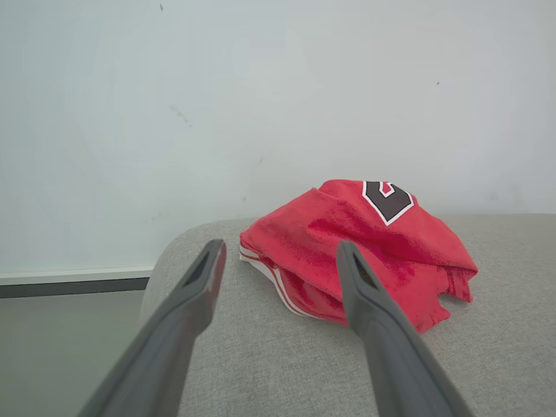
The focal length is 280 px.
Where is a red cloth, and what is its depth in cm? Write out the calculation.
Location: (416, 255)
Opposite edges: (241, 240), (475, 264)
Apparent span = sqrt((475 - 241)^2 + (264 - 240)^2) = 235 px
True span: about 21.2 cm
Depth = focal length * true span / apparent span = 280 * 21.2 / 235 = 25.3 cm
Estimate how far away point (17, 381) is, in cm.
49.2
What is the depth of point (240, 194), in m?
0.630
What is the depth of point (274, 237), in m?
0.238
